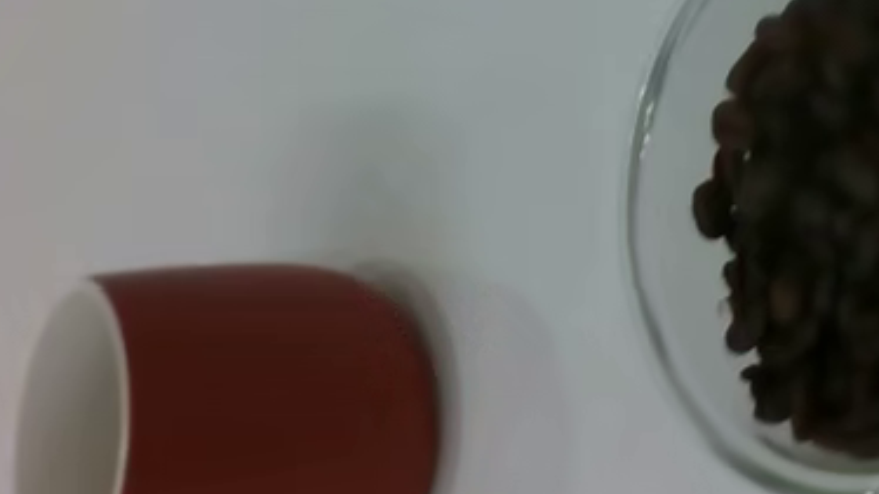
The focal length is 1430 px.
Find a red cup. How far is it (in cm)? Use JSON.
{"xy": [229, 429], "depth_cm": 35.0}
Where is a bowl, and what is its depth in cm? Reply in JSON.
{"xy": [678, 125], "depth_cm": 23.9}
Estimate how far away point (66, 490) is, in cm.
38.5
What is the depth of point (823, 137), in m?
0.21
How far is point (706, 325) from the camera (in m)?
0.23
